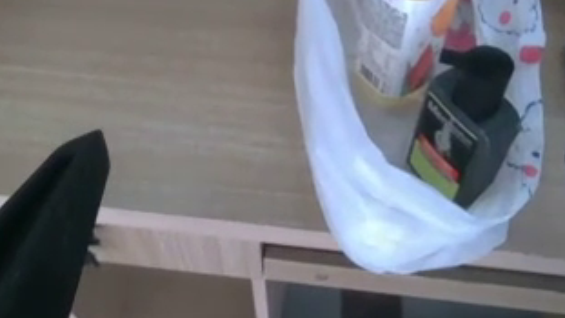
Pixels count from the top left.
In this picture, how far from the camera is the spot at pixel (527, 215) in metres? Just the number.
0.451
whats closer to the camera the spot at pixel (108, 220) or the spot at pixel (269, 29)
spot at pixel (108, 220)
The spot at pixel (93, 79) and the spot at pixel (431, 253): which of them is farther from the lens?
spot at pixel (93, 79)
